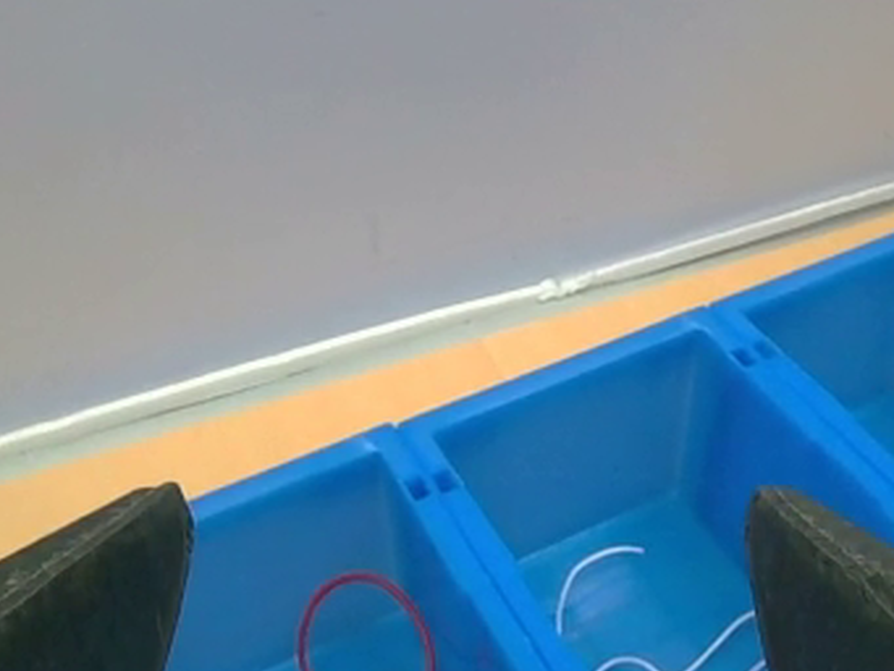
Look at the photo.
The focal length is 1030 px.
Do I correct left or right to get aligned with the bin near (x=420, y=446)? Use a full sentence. Relative to the gripper, the bin near (x=420, y=446) is on the left.
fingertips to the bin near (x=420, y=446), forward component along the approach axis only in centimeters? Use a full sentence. Ignoring sideways offset, the bin near (x=420, y=446) is ahead of the fingertips along the approach axis by 15.5 cm.
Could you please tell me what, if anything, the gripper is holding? Nothing that can be seen.
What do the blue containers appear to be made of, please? They appear to be made of plastic.
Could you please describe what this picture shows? A gripper with two dark fingers is positioned above a row of blue bins, some with thin red or white cord-like items inside, on a light wood-coloured surface beside a pale grey panel.
